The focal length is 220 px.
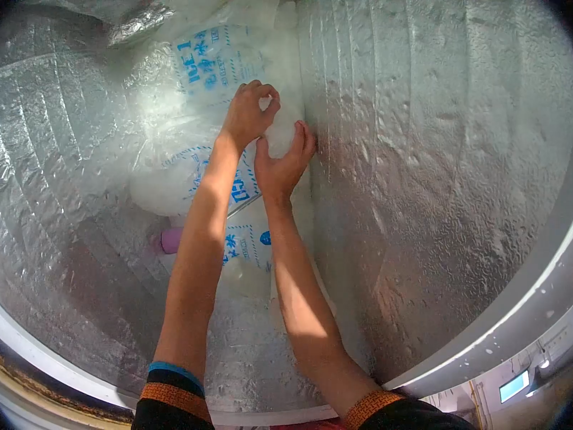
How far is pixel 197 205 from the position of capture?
0.978 ft

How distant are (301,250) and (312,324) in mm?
121

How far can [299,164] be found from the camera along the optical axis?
391 millimetres

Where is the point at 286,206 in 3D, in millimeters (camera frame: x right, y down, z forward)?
(-1, -15, 387)

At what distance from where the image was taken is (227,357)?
473 millimetres

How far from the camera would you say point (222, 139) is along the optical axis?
0.337 metres

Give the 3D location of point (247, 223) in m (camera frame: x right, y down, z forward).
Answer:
(-0.101, 0.022, 0.567)

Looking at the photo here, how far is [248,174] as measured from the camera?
1.313 feet

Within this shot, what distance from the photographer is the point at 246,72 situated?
42.5 centimetres

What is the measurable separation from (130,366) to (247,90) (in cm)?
54.8

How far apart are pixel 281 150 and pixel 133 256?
363 mm

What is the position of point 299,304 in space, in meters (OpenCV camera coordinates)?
(0.020, 0.132, 0.310)

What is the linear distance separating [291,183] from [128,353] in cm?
44.1

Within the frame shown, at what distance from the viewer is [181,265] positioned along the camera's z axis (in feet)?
0.909

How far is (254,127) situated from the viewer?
0.348 metres

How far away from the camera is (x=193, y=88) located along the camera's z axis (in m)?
0.437
